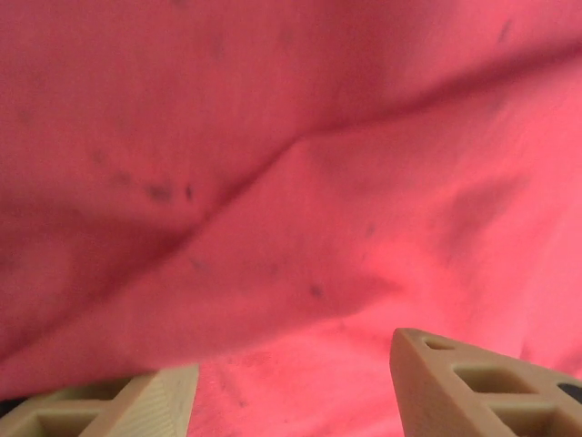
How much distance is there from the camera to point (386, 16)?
7.6cm

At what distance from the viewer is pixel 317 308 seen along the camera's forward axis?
10.0 cm

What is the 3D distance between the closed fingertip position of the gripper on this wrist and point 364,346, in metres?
0.041

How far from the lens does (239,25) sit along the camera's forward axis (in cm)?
6.7

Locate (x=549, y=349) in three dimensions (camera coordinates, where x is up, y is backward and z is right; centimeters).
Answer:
(-8.1, -21.5, 16.1)

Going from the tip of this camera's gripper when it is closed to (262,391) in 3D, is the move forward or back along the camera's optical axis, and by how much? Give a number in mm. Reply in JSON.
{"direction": "forward", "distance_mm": 21}

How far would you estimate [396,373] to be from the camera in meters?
0.091

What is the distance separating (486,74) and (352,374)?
0.109m

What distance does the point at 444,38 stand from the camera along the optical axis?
0.272 ft

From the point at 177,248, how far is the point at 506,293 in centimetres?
13.7

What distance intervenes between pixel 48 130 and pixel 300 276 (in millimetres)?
64

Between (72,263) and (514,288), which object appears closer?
(72,263)

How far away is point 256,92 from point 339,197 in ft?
0.109

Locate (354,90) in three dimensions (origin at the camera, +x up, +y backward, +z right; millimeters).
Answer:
(29, -83, 16)

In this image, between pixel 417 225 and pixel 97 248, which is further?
pixel 417 225

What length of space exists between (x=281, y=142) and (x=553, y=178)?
10.6 centimetres

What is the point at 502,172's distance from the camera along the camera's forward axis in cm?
11.0

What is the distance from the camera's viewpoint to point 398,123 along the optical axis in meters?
0.089

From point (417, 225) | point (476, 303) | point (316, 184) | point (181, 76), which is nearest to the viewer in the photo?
point (181, 76)

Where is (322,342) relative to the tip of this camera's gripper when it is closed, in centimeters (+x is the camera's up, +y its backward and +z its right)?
(-0.6, -2.0, 1.0)

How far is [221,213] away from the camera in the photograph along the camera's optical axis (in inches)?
3.15

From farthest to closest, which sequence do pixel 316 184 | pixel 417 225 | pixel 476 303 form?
1. pixel 476 303
2. pixel 417 225
3. pixel 316 184

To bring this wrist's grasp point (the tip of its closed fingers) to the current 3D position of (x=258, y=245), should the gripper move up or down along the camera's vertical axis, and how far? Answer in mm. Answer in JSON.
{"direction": "up", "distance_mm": 27}

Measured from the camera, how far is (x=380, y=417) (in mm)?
157

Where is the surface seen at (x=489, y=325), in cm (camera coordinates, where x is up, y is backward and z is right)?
(-4.8, -15.6, 9.0)

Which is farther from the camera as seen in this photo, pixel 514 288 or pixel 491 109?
pixel 514 288
